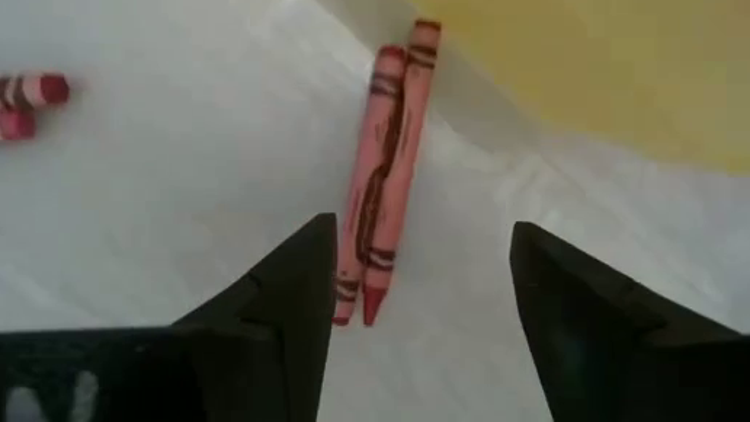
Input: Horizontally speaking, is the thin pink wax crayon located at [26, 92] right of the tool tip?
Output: Nope.
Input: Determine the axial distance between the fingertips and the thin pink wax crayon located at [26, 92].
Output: Approx. 3.0 cm.
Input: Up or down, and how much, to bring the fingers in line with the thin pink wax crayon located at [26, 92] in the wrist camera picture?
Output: Up 2.9 cm.
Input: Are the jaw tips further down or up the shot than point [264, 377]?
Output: Up.
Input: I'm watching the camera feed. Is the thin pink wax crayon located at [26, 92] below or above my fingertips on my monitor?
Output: Above.
